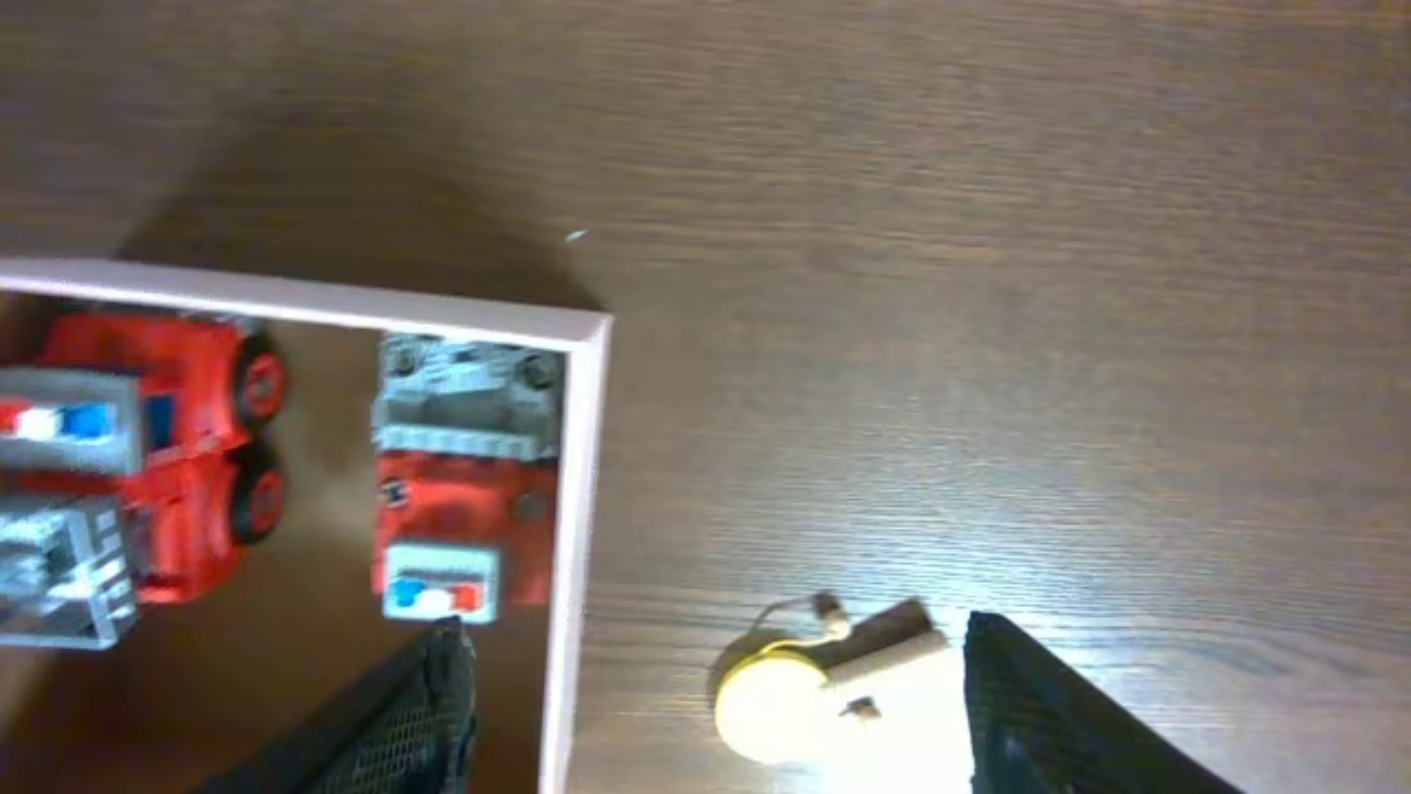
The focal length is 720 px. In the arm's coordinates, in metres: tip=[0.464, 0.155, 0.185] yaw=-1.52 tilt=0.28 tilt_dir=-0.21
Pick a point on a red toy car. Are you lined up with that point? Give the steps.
Red toy car: pixel (199, 488)
Where the gripper would land: (664, 407)
Offset right in the image ≈ -0.150 m
Offset up in the image ≈ -0.017 m
Image right, in the arm's axes = (cos(yaw), sin(yaw)) = (cos(-1.52), sin(-1.52)) = (0.051, -0.999)
Image up, in the arm's axes = (-sin(yaw), cos(yaw)) = (0.999, 0.051)
Move = offset right * image right + offset up * image up = -0.150 * (0.051, -0.999) + (-0.017) * (0.999, 0.051) = (-0.025, 0.149) m
New position = tip + move = (0.464, 0.155) + (-0.025, 0.149) = (0.439, 0.304) m
Length of the move = sqrt((-0.025)^2 + 0.149^2) = 0.151 m
Lined up (within 0.02 m)? 0.151 >= 0.02, so no
